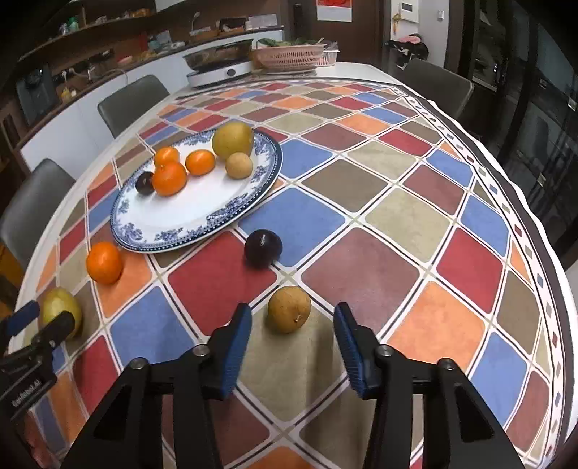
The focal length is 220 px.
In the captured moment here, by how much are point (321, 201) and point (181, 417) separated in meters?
0.187

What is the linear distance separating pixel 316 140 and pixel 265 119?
0.117m

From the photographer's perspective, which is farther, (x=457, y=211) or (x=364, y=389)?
(x=457, y=211)

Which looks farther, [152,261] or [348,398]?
[152,261]

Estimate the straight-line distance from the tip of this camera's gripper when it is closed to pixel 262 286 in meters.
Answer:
0.034

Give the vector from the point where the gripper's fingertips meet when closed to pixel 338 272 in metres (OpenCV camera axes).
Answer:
(0.031, -0.019, 0.026)

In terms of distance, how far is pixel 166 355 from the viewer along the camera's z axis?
125 mm

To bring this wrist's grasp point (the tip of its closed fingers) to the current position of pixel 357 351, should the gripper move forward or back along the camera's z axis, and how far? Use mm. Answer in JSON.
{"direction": "back", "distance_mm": 52}

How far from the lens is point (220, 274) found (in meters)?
0.161

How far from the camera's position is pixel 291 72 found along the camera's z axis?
54.8 centimetres

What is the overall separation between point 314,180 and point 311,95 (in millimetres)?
312

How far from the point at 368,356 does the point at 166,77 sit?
194.0cm

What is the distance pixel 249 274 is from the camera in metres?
0.159

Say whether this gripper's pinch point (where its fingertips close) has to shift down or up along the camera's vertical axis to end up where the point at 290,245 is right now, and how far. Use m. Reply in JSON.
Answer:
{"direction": "up", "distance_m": 0.039}

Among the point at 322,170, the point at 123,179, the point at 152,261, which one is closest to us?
the point at 152,261

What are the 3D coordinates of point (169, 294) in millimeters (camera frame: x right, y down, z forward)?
(-95, 36, 152)

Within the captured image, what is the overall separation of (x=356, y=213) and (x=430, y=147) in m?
0.202

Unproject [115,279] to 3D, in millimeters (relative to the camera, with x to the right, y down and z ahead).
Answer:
(-162, 28, 155)

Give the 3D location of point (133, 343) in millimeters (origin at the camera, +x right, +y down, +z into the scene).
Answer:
(-123, 74, 128)

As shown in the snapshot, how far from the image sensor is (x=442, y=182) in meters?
0.211

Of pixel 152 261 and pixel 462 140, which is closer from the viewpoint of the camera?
pixel 152 261

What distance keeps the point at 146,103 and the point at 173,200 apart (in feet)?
2.769

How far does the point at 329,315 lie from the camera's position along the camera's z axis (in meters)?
0.138

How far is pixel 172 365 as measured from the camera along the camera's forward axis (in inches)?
2.66

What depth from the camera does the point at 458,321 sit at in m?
0.123

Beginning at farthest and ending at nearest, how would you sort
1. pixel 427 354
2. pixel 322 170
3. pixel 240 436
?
pixel 322 170
pixel 427 354
pixel 240 436

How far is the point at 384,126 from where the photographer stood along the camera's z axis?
0.294 meters
